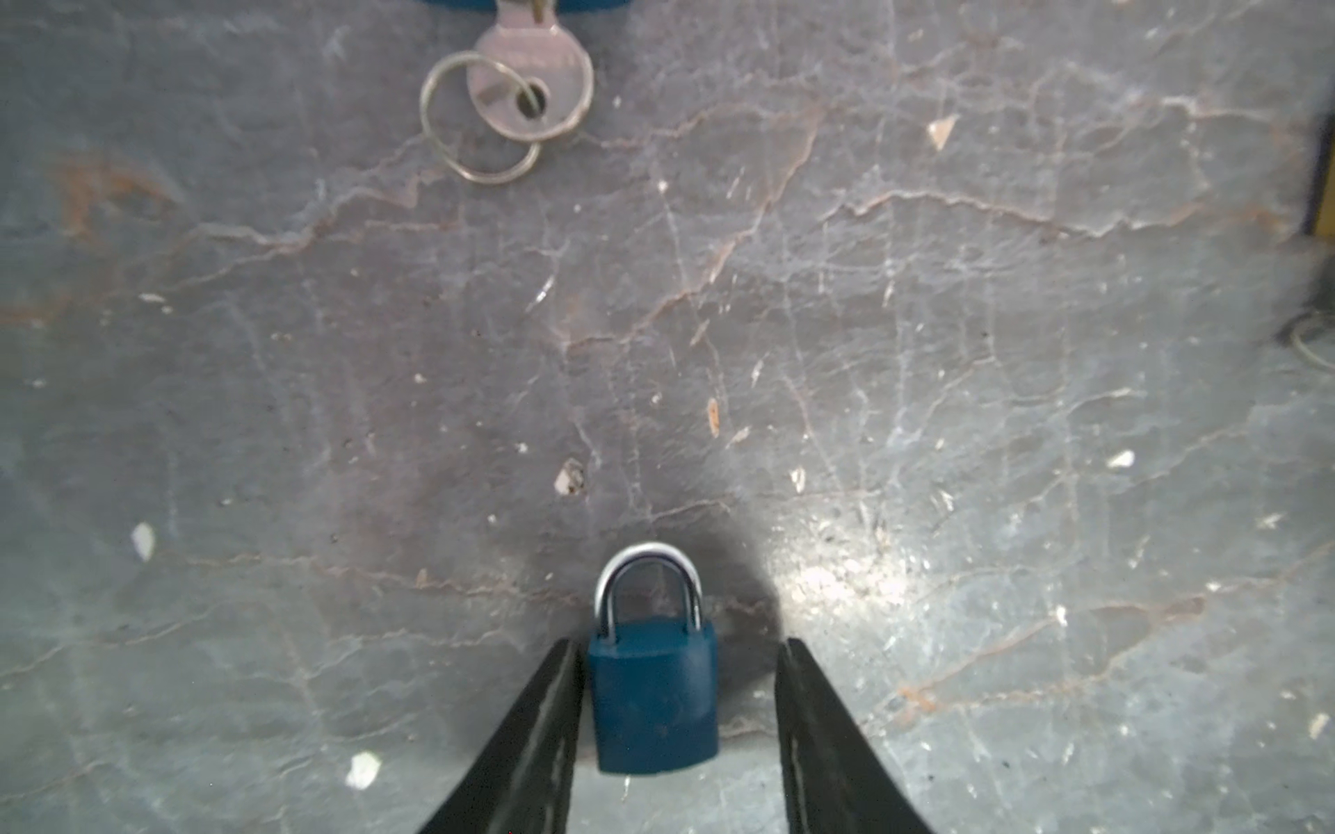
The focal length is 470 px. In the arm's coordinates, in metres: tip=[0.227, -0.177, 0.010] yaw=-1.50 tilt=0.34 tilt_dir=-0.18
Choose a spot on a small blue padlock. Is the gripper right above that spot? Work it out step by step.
Small blue padlock: pixel (655, 696)
Spot straight below the gripper: (672, 672)
Gap right in the image ≈ -0.004 m
Gap up in the image ≈ 0.000 m
Image right, in the arm's axes = (cos(yaw), sin(yaw)) = (cos(-1.50), sin(-1.50)) = (0.071, -0.997)
Image up, in the arm's axes = (-sin(yaw), cos(yaw)) = (0.997, 0.071)
Move = gap right × image right + gap up × image up = -0.004 × (0.071, -0.997) + 0.000 × (0.997, 0.071) = (0.000, 0.004) m
New position = tip + move = (0.227, -0.177) + (0.000, 0.004) = (0.227, -0.173) m
Distance to move = √(0.000² + 0.004²) = 0.004 m
Lined up (within 0.02 m)? 0.004 < 0.02, so yes
